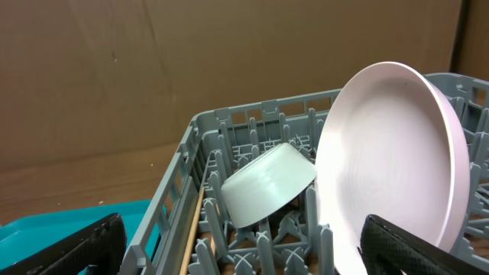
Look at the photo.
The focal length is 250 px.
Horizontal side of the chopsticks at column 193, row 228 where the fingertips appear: right
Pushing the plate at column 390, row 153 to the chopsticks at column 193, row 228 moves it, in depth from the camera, farther
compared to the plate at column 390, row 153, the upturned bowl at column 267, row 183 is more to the left in this shot.
